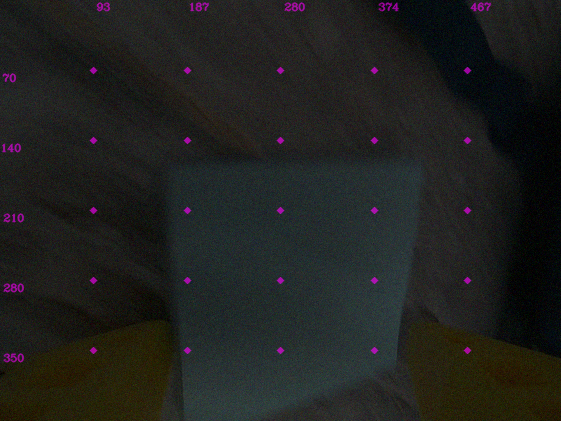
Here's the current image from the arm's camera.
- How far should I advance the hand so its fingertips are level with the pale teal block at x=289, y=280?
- 0.3 inches.
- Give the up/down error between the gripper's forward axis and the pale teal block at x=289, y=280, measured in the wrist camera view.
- Up: 0.6 inches.
